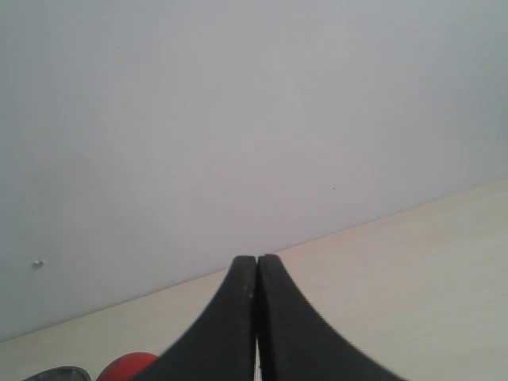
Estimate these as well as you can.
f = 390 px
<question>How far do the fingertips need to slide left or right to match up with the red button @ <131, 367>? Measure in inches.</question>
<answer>4.9 inches to the left.</answer>
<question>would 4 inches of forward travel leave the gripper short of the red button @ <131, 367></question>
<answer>Yep.</answer>
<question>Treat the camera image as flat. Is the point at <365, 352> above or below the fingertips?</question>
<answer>Below.</answer>
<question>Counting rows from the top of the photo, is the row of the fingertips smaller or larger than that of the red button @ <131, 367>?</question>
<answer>Smaller.</answer>
